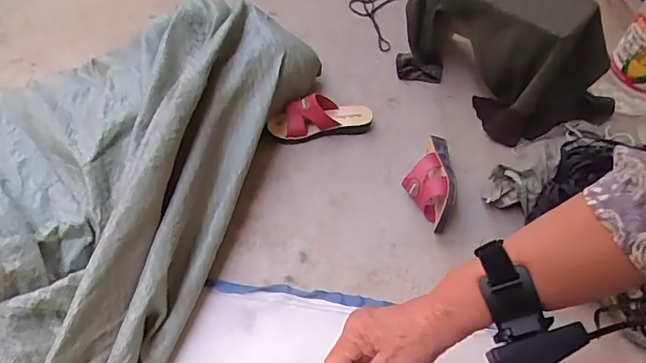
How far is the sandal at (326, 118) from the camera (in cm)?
101.5
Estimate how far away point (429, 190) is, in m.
0.86
